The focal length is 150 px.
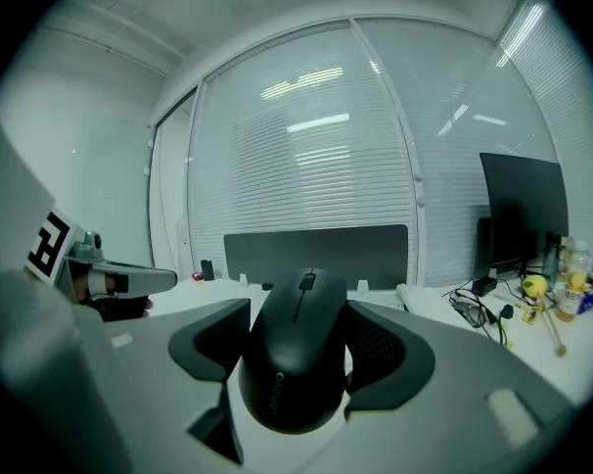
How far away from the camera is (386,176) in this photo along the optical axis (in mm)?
464

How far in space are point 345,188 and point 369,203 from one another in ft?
0.337

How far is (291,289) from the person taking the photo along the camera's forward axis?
11.0 cm

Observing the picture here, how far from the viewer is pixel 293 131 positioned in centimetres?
56.5

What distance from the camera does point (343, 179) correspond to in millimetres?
518

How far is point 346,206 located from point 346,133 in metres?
0.296

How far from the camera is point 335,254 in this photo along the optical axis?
527 mm

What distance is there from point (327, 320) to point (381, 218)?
0.501 m

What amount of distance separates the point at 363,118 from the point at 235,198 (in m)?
0.688

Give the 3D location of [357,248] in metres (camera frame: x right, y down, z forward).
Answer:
(0.214, 0.041, 0.495)

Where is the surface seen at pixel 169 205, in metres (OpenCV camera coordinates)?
(-1.750, -0.416, 1.651)

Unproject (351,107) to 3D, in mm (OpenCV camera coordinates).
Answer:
(230, -538, 466)

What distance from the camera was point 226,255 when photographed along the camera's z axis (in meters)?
0.716

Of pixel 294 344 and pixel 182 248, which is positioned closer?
pixel 294 344

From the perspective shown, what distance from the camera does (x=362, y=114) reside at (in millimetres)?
457

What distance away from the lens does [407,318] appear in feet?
0.204

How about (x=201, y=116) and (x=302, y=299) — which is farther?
(x=201, y=116)

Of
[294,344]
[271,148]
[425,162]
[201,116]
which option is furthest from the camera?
[201,116]

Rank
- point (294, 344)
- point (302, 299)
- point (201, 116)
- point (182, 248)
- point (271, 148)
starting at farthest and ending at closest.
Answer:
point (182, 248) > point (201, 116) > point (271, 148) > point (302, 299) > point (294, 344)

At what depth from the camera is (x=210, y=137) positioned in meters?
0.742

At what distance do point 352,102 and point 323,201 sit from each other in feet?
1.500

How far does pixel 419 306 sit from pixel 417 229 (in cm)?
27.4

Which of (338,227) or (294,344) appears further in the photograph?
(338,227)
